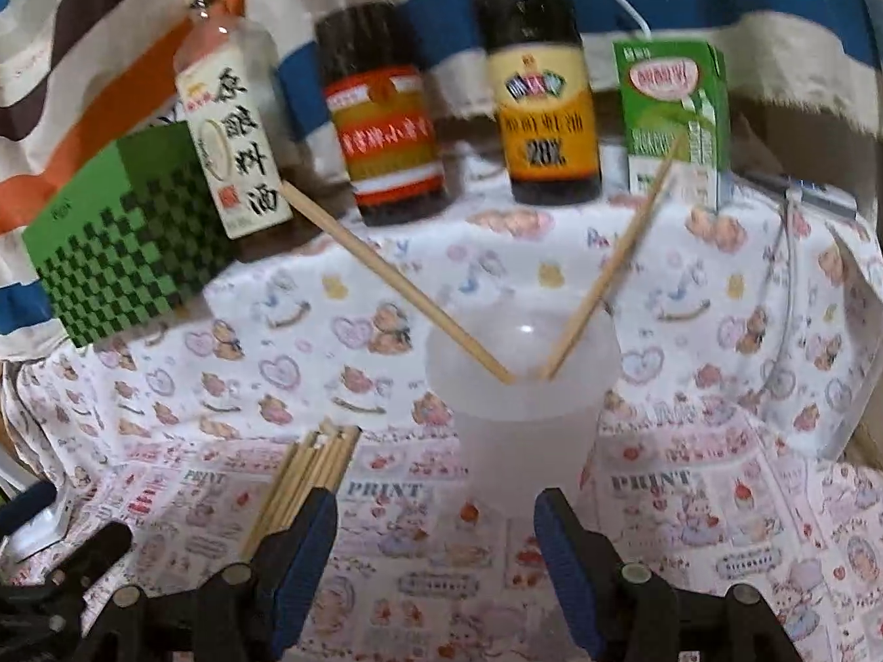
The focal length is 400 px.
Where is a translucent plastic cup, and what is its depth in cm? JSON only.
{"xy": [528, 435], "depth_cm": 17.2}
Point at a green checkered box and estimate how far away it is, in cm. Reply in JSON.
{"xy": [131, 240], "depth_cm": 19.7}
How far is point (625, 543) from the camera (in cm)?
19.1
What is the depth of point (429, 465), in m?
0.273
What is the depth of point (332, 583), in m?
0.209
